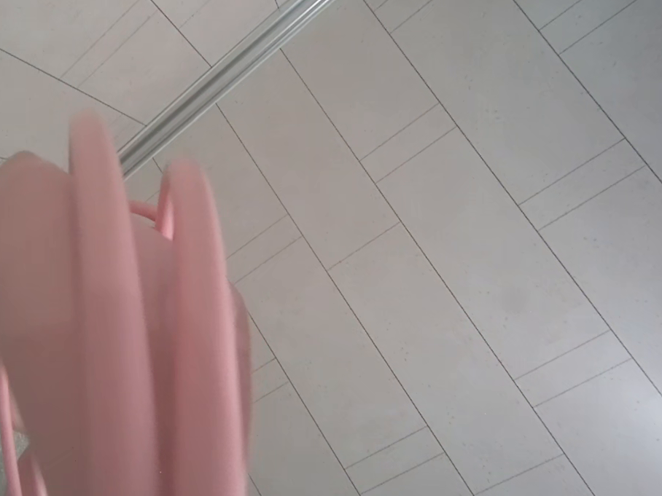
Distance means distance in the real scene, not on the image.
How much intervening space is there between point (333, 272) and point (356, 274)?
0.105ft

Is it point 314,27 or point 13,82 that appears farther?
point 314,27

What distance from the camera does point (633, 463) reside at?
0.747 meters

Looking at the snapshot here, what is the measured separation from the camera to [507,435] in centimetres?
75.3

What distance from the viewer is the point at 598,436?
748mm

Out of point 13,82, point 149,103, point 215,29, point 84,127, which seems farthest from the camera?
point 149,103

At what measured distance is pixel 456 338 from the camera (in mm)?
751

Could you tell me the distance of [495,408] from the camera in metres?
0.752

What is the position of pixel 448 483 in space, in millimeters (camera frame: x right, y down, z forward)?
(144, 299, 759)

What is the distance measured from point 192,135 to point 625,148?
55.0 cm

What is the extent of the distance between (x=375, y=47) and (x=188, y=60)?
263 mm

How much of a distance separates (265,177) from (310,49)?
184 mm

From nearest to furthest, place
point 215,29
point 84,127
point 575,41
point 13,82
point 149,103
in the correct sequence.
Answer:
point 84,127 → point 13,82 → point 215,29 → point 149,103 → point 575,41

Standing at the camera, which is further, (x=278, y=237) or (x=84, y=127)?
(x=278, y=237)

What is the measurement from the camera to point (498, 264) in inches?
29.33

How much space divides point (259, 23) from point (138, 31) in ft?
0.751

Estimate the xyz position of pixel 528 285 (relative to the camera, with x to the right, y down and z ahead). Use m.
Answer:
(0.232, 0.045, 0.745)

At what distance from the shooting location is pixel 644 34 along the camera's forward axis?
72.3 cm

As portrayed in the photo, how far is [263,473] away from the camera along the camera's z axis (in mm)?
770

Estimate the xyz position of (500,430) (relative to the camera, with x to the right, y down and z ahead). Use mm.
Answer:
(203, 223, 753)

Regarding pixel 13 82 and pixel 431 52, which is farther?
pixel 431 52

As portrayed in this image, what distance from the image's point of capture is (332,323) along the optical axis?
758 mm

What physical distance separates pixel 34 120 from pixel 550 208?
2.147 ft
